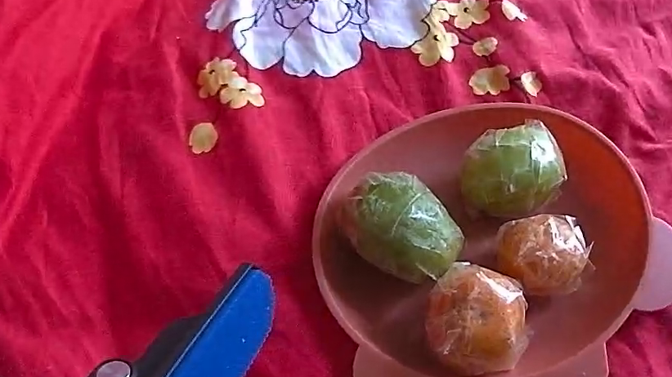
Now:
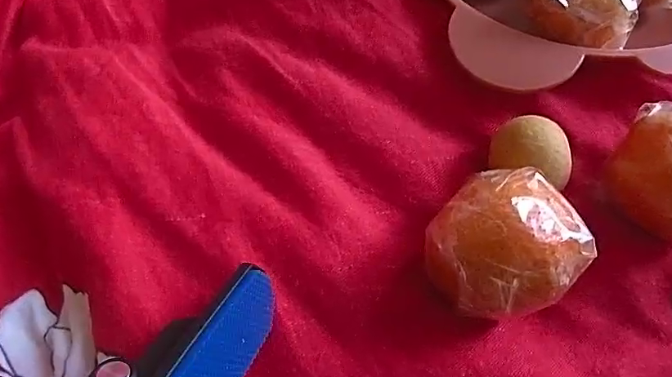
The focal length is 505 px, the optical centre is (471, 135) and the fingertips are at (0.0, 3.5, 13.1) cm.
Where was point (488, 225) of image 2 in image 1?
out of view
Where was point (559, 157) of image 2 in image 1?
out of view
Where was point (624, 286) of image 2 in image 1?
out of view
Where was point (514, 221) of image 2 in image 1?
out of view
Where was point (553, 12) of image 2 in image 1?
[444, 360]
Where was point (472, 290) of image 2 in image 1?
out of view
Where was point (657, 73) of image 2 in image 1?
out of view
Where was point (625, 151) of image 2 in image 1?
out of view
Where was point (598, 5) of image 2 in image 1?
[487, 351]
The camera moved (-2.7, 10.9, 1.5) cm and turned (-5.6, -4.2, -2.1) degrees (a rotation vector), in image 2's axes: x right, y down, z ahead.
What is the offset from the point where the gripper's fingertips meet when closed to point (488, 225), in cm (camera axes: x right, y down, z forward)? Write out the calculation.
Same point in image 1: out of view, so can't triangulate
Depth ≈ 11.5 cm
Right of the camera = (x − centre x) × depth / focal length = (488 − 471) × 11.5 / 505 = 0.4 cm
Down from the camera = (y − centre y) × depth / focal length = (225 − 135) × 11.5 / 505 = 2.0 cm
Offset = (right, down, depth) − fingertips = (0.4, 2.0, 11.5) − (0.0, 3.5, 13.1) = (0.4, -1.5, -1.6) cm
If I closed now, would that point be between the fingertips? maybe
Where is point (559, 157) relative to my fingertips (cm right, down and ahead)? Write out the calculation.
Same point in image 1: out of view, so can't triangulate
Depth ≈ 15.0 cm
Right of the camera = (x − centre x) × depth / focal length = (559 − 471) × 15.0 / 505 = 2.6 cm
Down from the camera = (y − centre y) × depth / focal length = (157 − 135) × 15.0 / 505 = 0.7 cm
Offset = (right, down, depth) − fingertips = (2.6, 0.7, 15.0) − (0.0, 3.5, 13.1) = (2.6, -2.8, 1.9) cm
If I closed now, would that point be between the fingertips? no
